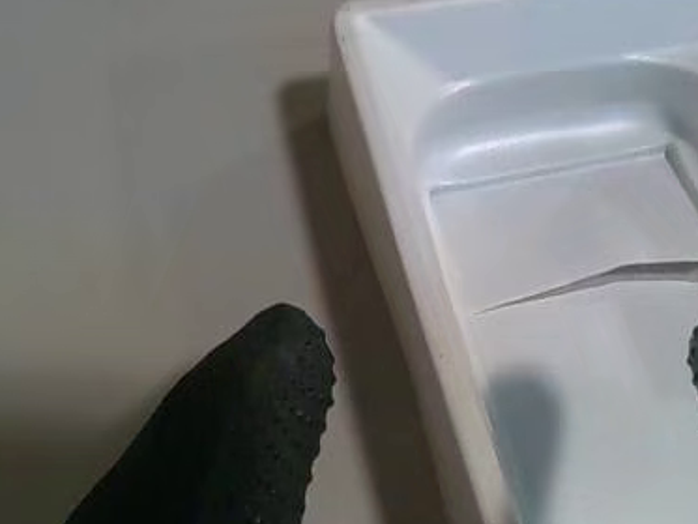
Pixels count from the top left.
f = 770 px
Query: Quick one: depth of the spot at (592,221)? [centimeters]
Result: 15.9 centimeters.
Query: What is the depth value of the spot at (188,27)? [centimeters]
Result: 17.8 centimeters.
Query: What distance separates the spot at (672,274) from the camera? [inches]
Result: 6.2 inches.
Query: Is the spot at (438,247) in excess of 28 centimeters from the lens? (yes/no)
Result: No.
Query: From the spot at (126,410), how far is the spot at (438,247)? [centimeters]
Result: 6.5 centimeters.
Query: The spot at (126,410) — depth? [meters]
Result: 0.137 meters.
